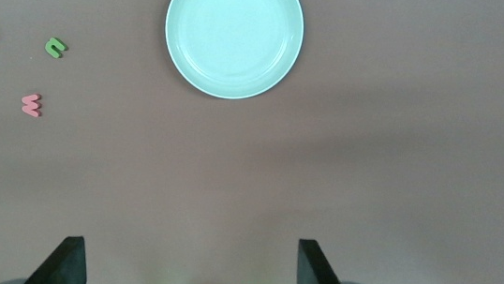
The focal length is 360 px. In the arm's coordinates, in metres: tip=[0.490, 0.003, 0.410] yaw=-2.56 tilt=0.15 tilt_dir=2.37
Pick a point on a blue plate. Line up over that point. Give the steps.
Blue plate: pixel (233, 16)
Where the gripper would land: (199, 88)
Error right in the image ≈ 0.052 m
Error up in the image ≈ 0.102 m
Image right, in the arm's axes = (cos(yaw), sin(yaw)) = (cos(-2.56), sin(-2.56)) = (-0.836, -0.549)
Image up, in the arm's axes = (-sin(yaw), cos(yaw)) = (0.549, -0.836)
Move = error right × image right + error up × image up = 0.052 × (-0.836, -0.549) + 0.102 × (0.549, -0.836) = (0.013, -0.114) m
New position = tip + move = (0.490, 0.003) + (0.013, -0.114) = (0.503, -0.111) m
Length of the move = √(0.013² + (-0.114)²) = 0.115 m
Lined up already (within 0.02 m)? 0.115 ≥ 0.02, so no
